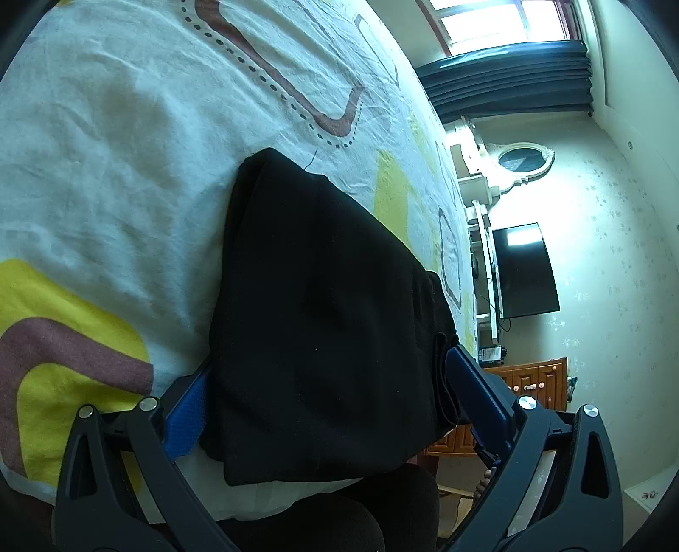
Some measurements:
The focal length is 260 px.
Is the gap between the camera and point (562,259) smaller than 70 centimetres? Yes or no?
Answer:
no
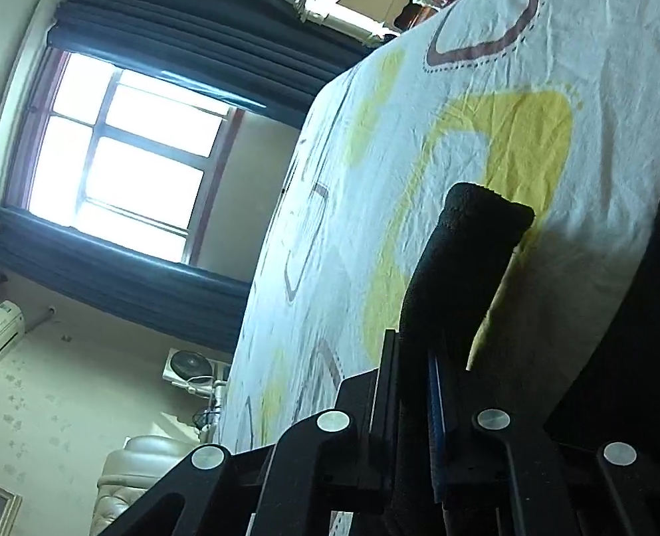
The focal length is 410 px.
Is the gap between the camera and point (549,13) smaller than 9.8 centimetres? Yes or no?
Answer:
no
